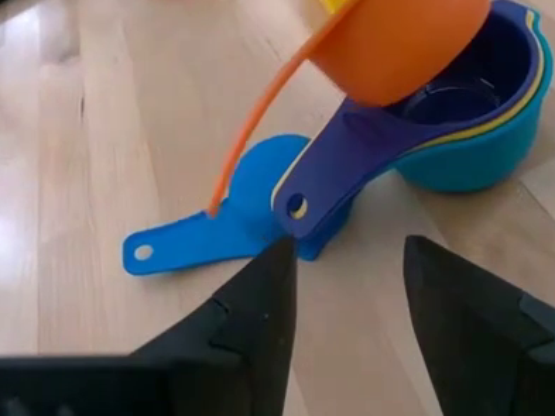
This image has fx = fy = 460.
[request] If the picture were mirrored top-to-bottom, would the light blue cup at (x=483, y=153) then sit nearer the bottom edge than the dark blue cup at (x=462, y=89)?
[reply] No
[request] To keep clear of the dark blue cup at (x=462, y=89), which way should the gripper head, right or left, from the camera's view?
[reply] Left
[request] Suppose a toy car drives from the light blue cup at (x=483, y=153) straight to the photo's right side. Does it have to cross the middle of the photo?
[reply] No
